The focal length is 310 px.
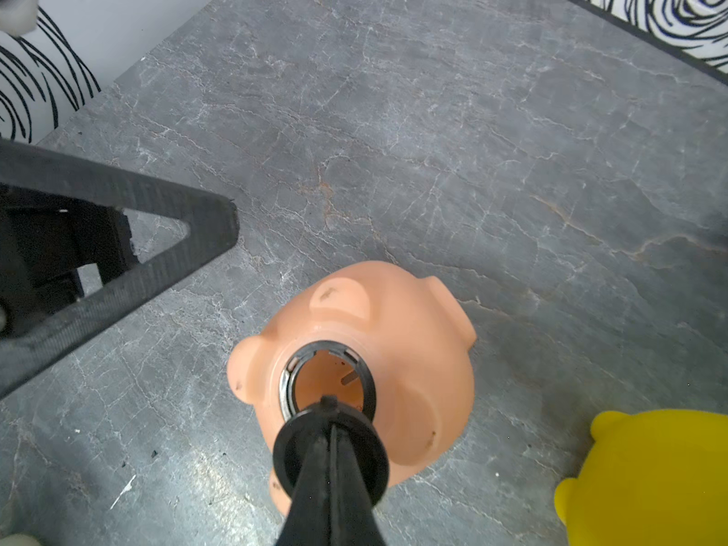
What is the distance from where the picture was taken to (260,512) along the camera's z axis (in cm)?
20.1

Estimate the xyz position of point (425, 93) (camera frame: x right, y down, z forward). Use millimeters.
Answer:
(54, -154, 289)

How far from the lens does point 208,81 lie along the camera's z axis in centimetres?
29.9

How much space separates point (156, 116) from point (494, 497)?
416 millimetres

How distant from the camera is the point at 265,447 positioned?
211 millimetres

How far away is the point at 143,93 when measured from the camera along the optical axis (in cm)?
29.6

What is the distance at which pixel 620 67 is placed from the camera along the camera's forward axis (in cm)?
29.2

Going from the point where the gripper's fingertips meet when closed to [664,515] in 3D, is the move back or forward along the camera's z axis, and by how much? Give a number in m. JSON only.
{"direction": "forward", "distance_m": 0.047}

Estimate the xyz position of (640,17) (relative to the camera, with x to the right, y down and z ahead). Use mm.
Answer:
(260, -227, 325)

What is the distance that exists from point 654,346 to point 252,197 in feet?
1.031

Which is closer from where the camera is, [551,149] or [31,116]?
[551,149]

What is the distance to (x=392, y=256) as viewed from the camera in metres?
0.248

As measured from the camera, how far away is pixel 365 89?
0.292m

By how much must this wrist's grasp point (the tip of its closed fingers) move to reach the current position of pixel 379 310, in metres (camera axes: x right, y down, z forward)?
(0.017, -0.036, 0.036)

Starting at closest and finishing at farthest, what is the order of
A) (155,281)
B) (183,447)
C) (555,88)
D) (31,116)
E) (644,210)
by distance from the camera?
1. (155,281)
2. (183,447)
3. (644,210)
4. (555,88)
5. (31,116)

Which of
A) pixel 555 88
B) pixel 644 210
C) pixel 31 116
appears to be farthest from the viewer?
pixel 31 116

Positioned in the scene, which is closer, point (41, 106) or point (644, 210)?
point (644, 210)

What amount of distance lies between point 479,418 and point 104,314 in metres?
0.220

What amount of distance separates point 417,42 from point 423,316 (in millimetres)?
283

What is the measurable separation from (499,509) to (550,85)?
1.025 ft

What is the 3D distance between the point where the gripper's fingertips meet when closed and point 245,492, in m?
0.160

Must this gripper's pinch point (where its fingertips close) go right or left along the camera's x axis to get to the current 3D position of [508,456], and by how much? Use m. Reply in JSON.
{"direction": "right", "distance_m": 0.103}

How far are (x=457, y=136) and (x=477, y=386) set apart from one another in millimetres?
191

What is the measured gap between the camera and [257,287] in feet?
0.793

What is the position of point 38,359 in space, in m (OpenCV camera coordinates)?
(-0.087, 0.022, 0.071)

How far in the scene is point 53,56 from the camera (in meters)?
0.301

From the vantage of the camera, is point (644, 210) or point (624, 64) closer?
point (644, 210)
